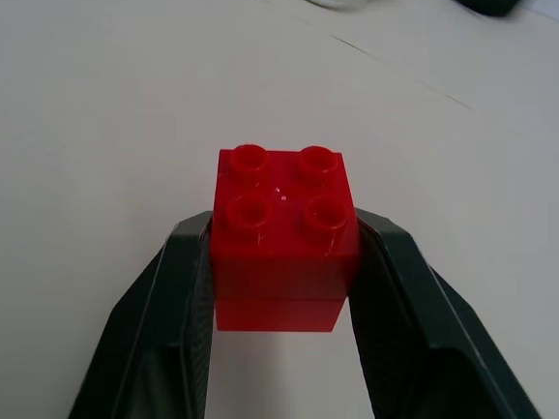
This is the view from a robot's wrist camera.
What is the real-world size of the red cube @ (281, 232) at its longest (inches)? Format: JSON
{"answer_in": 1.8}

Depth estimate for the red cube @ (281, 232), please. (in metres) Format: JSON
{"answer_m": 0.077}

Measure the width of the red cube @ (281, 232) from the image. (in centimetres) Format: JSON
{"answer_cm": 3.0}

